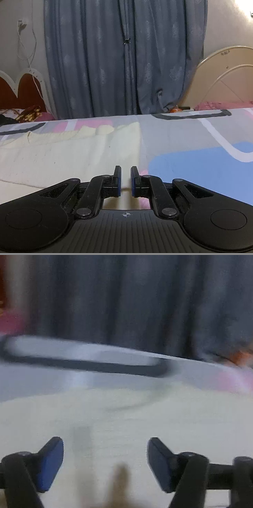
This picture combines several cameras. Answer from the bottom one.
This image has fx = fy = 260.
Operator: What is the distance between the camera and the pale cream knitted sweater @ (147, 424)? A rough figure will do.
Robot: about 24 cm
Operator: What is the distance between the camera and pixel (178, 382)? A rough figure will do.
Robot: about 31 cm
Operator: What is the distance between the camera and pixel (222, 352)? A rough figure will do.
Robot: about 116 cm
Operator: What is the distance between the camera and pixel (40, 416)? A rough figure will do.
Robot: about 22 cm
